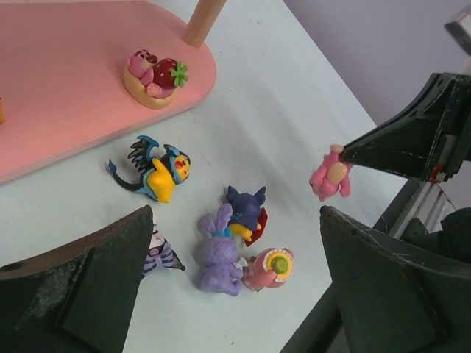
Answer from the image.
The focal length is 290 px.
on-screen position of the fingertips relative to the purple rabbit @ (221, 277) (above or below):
Above
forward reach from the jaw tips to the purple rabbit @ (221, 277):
19 mm
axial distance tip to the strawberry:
188 mm
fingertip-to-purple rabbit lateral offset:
13 mm left
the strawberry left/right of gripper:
Left
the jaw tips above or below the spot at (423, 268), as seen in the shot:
Above
